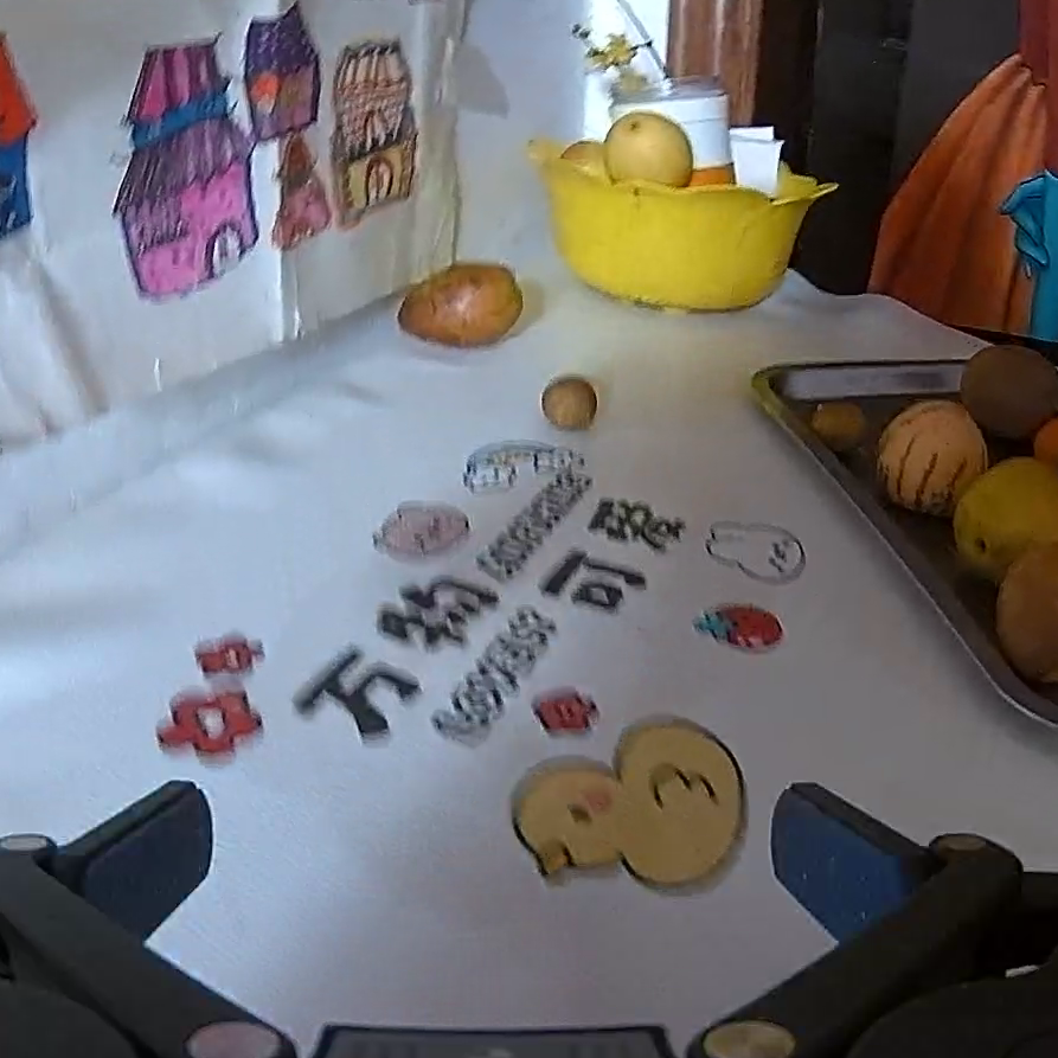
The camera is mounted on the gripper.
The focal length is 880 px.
Query: If the image is cropped to the columns between its left edge and the striped fruit at x=931, y=459's center, is the pale fruit at x=647, y=149's center inside the crop?
Result: Yes
Query: Which edge should a side-to-side scan start from, left or right, if the printed duck is meant to come after the reddish-brown fruit at x=461, y=305?
Result: Left
Query: If the camera faces along -z, as in OpenGL, which would have the smaller z coordinate, the printed duck or the small round nut-like fruit at x=570, y=402?
Result: The small round nut-like fruit
Query: If a scanner moves across this frame right to left, which of the pale fruit at x=647, y=149 or the striped fruit at x=931, y=459 gets scanned earlier?
Result: The striped fruit
Query: Suppose the lens is sharp at the distance of the pale fruit at x=647, y=149. Is the printed duck blurry from being in front of the focus or behind the focus?
Result: In front of the focus
